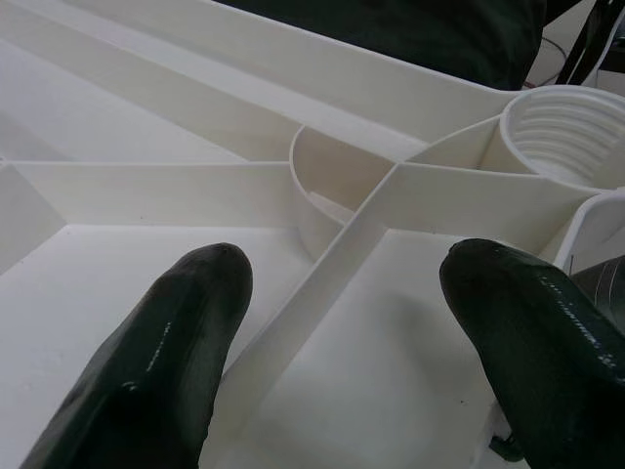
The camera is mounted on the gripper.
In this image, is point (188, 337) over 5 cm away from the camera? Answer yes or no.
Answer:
Yes.
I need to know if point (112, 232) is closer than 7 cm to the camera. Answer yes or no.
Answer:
No.
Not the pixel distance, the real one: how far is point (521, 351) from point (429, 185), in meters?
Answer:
About 0.071 m apart.
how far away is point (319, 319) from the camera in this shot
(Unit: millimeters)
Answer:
It's 130 mm away.
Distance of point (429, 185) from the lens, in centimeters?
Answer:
Looks like 13.0 cm.
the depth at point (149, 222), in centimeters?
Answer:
Roughly 16.2 cm from the viewpoint.
